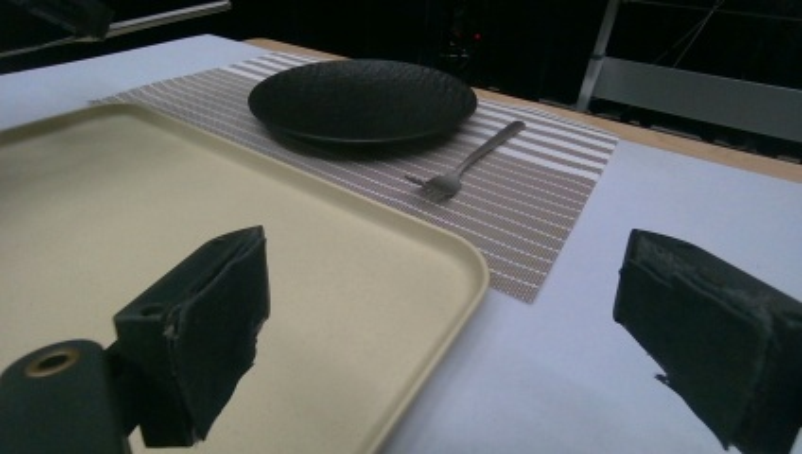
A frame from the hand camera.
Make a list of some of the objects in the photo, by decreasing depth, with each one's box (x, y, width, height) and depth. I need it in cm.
black plate: [248, 61, 229, 85]; 39.9 cm
silver fork: [405, 121, 121, 81]; 29.7 cm
striped placemat: [95, 53, 522, 250]; 28.3 cm
beige tray: [0, 106, 488, 348]; 21.0 cm

